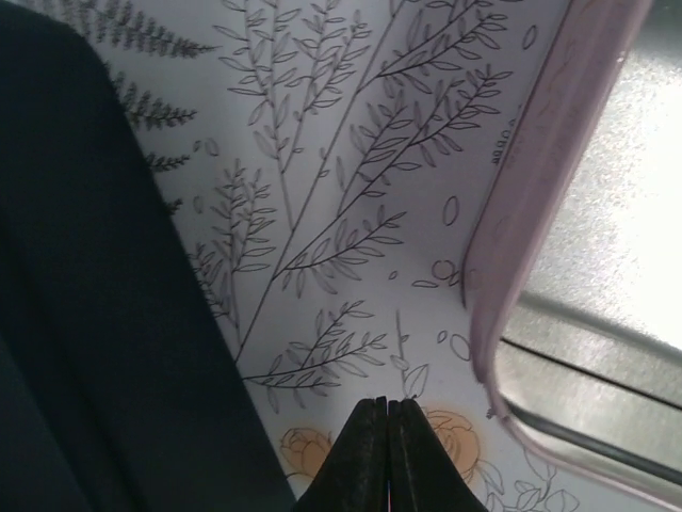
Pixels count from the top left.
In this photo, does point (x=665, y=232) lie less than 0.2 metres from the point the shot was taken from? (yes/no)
yes

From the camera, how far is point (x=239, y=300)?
about 0.141 metres

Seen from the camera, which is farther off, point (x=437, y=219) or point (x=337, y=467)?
point (x=437, y=219)

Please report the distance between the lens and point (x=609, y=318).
about 0.119 metres

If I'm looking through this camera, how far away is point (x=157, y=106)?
about 0.133 metres

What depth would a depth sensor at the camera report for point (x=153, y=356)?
about 0.114 metres

